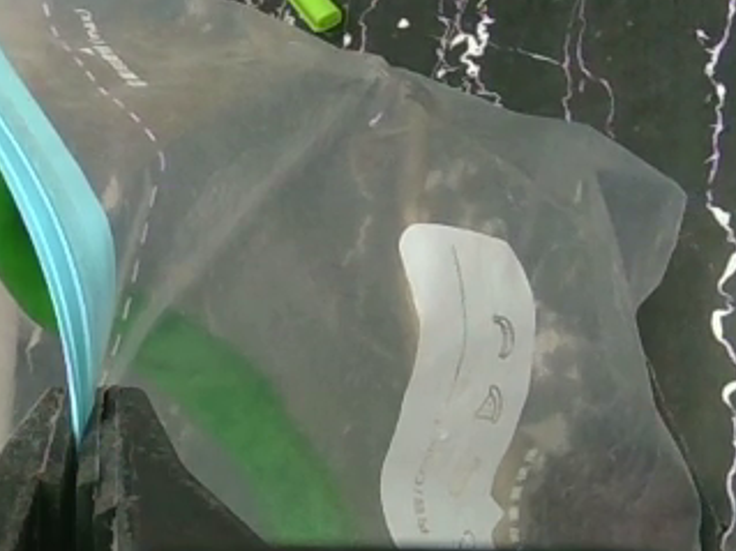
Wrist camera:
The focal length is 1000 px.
Input: Quick one: depth of point (68, 533)? Report lengths in m.
Output: 0.112 m
Input: Length of the straight line joining point (700, 370) and point (693, 376)? Report lengths in m.
Output: 0.003 m
Input: Find the distance between point (649, 402) and the camera. Report lengths in m.
Output: 0.348 m
Input: Camera-to-point (700, 370) range? Report lengths in m.
Output: 0.352 m
Input: Say the depth of point (580, 100). Report lengths in m.
Output: 0.394 m
